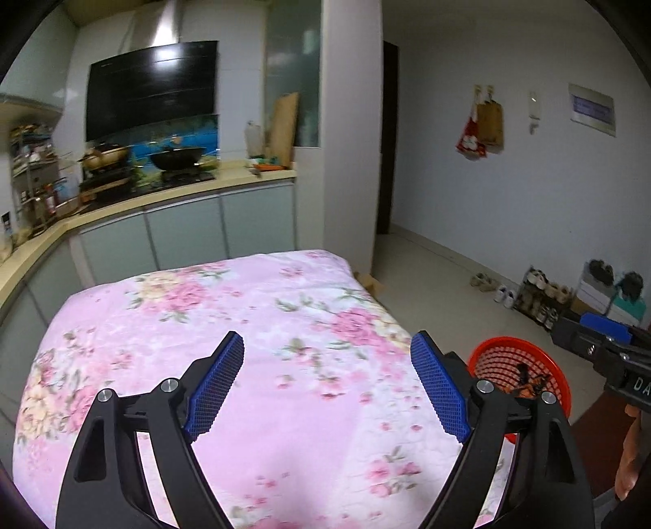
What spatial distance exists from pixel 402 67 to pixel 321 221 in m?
2.001

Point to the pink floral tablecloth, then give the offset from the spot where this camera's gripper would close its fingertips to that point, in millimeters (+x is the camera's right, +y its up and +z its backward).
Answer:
[244, 309], offset (-128, -27, -250)

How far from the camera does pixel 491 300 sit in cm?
152.1

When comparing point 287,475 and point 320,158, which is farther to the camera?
point 320,158

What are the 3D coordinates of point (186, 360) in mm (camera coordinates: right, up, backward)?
(-183, -119, -281)

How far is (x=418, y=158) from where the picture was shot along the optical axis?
2043 millimetres

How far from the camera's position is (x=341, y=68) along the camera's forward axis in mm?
787

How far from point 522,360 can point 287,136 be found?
4.098 feet

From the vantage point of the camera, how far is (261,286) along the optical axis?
0.435 m

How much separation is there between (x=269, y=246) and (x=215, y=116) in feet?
3.097

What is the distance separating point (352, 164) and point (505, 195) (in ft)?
4.341

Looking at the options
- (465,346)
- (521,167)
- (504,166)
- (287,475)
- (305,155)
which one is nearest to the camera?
(287,475)

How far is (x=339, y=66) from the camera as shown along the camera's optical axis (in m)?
0.776

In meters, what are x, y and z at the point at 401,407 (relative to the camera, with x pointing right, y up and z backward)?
(0.082, -0.147, -0.232)

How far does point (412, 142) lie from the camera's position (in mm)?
2033

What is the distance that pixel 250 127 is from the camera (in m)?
1.394

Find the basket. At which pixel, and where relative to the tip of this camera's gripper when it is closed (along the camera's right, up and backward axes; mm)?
[516,362], offset (341, -129, -196)

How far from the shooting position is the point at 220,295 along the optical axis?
16.01 inches

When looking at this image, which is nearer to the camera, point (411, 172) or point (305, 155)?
point (305, 155)
